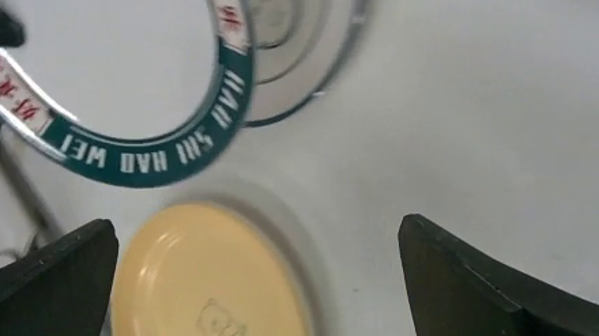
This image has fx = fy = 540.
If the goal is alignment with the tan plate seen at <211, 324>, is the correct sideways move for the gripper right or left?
Left
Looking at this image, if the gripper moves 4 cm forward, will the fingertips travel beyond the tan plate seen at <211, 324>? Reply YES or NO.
NO
